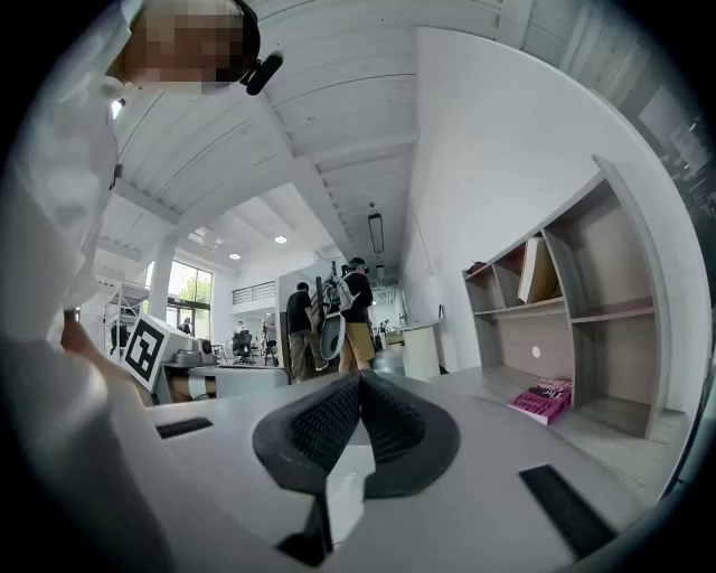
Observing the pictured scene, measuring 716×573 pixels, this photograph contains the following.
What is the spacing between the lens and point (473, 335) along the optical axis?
1.120 meters

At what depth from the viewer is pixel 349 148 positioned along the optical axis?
133.8cm

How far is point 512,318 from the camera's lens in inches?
26.34

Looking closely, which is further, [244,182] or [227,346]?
[227,346]

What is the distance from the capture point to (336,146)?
1.308 m

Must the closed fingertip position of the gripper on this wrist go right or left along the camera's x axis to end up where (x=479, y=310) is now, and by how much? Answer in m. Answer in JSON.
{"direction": "right", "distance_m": 0.703}

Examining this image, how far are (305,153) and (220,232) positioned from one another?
4.089 metres

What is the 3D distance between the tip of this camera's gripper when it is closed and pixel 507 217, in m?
0.918

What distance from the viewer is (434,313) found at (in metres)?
2.141

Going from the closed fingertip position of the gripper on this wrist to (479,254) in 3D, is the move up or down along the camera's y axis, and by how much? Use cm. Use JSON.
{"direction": "up", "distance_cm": 26.1}

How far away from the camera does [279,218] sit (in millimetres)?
3623

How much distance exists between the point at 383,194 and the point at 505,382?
250.1cm

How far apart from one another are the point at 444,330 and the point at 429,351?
461mm

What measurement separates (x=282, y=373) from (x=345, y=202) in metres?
2.581

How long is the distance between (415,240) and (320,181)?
1565mm

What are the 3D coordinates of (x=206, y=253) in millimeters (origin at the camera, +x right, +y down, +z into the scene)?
(-5373, -1196, 4552)

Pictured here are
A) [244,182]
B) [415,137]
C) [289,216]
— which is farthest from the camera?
[289,216]

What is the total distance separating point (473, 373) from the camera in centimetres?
80.5

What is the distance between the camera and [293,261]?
552.0 centimetres

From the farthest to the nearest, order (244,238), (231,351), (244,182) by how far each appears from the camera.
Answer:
(231,351) > (244,238) > (244,182)

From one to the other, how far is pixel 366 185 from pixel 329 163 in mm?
593

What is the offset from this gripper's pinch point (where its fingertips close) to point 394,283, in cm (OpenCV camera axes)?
(95.0, -17.5, 465.5)

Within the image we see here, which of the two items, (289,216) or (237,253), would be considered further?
(237,253)

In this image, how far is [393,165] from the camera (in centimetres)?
178.1

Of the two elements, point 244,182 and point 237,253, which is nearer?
point 244,182

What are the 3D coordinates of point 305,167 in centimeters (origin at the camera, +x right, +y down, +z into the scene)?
(-58.3, -126.9, 149.9)

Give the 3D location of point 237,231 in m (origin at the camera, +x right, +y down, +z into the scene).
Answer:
(-3.359, -1.545, 3.840)
